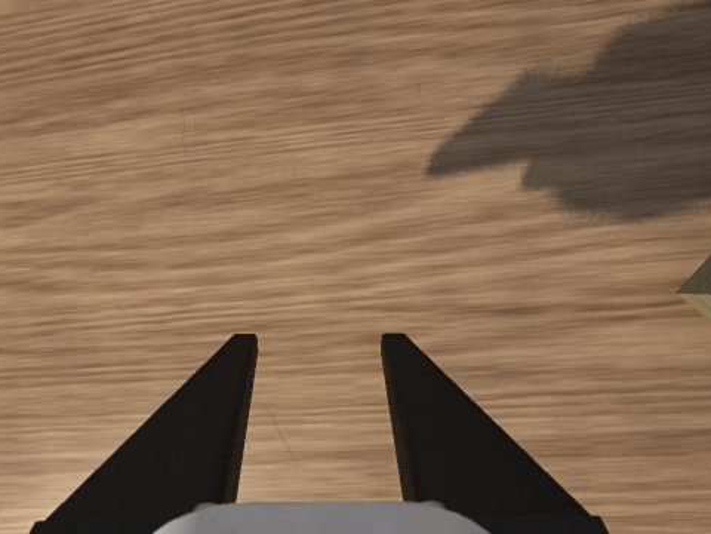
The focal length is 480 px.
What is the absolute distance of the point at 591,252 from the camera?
0.203 m

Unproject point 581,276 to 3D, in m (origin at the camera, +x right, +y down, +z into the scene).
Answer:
(0.091, 0.004, 0.203)

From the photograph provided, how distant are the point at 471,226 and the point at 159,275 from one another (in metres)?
0.141

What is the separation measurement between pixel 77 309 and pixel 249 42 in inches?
5.79

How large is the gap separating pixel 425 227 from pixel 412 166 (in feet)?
0.088

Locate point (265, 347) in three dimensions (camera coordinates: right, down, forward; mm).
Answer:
(-40, 36, 212)

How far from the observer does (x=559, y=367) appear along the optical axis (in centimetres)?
20.2

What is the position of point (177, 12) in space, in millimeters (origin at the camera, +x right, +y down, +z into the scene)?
(-83, -118, 220)

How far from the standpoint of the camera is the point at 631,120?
0.203 meters

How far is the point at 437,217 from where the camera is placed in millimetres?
208

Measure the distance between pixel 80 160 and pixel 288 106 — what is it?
0.103m

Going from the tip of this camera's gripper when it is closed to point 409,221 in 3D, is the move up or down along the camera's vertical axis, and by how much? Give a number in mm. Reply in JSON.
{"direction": "up", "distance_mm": 41}

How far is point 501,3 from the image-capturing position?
0.684 feet

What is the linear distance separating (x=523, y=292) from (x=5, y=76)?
0.863 feet

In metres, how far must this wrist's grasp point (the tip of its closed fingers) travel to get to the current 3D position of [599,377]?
0.126

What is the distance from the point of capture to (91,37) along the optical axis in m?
0.223

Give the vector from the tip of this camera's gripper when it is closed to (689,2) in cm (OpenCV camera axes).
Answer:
(14.4, -12.8, 6.3)

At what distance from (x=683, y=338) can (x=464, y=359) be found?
3.32 inches

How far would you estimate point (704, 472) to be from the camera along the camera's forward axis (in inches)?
7.75

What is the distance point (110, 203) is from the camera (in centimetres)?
22.0

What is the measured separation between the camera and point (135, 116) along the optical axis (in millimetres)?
220
